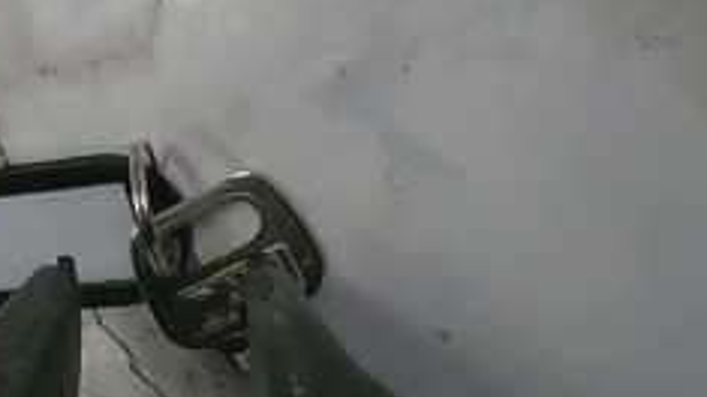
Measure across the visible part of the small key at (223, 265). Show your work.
Actual span ≈ 2.5 cm
Endpoints: (154, 311), (300, 215)
Span in pixels = sqrt((300 - 154)^2 + (311 - 215)^2) = 175 px
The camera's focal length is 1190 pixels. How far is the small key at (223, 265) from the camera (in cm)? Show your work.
Depth = focal length * actual span / span in pixels = 1190 * 2.5 / 175 = 17.0 cm
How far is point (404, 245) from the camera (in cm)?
15.3
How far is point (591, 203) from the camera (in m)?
0.144
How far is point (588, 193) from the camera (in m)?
0.144
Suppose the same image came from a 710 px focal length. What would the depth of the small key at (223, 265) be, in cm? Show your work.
Depth = focal length * actual span / span in pixels = 710 * 2.5 / 175 = 10.1 cm
